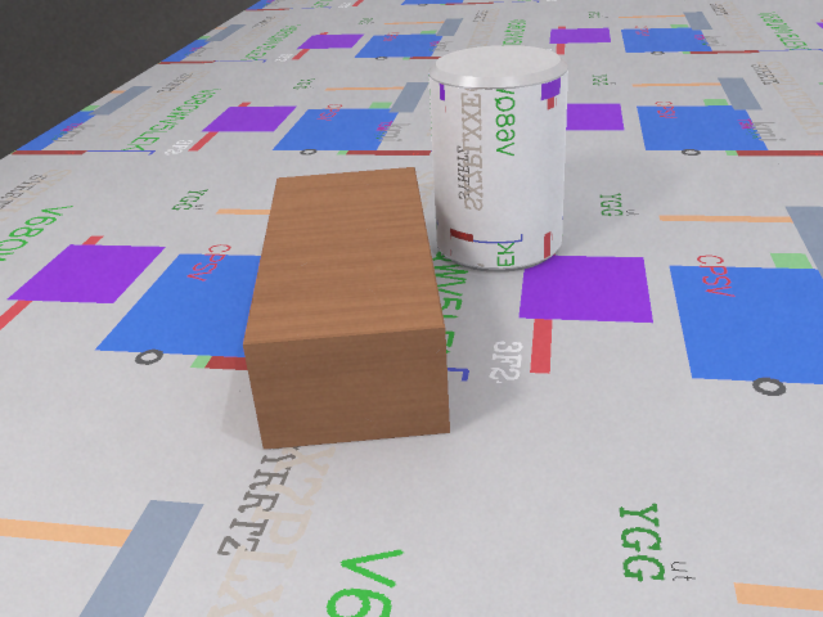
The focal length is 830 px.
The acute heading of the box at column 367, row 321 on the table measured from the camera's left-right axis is 86 deg.
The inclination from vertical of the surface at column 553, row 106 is 0 deg.
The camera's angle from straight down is 59 deg.
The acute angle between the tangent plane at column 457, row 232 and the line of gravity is 0 deg.
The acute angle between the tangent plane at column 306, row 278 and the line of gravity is 90 deg.
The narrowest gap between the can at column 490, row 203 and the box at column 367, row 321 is 0.010 m.
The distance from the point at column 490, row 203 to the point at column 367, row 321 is 0.145 m.
